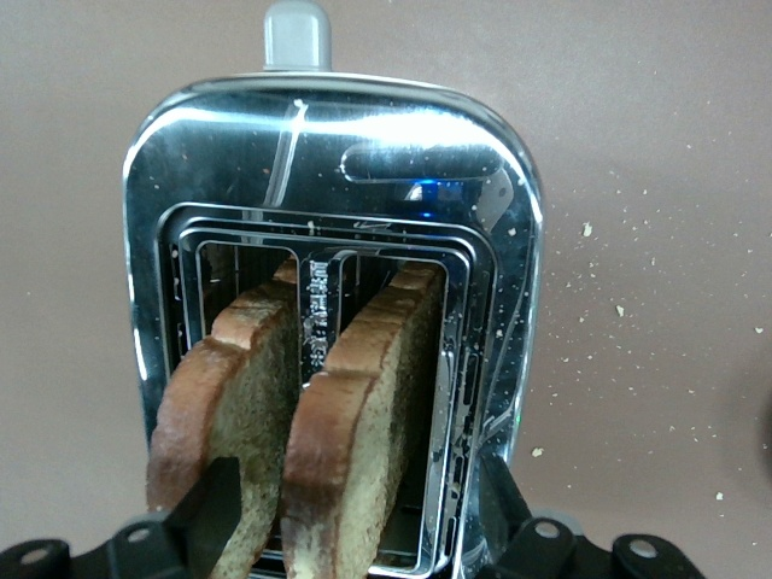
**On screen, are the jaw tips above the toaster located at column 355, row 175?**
no

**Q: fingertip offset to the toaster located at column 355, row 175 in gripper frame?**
left: 1 mm, up: 101 mm and back: 7 mm

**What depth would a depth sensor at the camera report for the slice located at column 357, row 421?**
139 mm

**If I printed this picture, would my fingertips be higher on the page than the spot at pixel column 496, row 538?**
yes

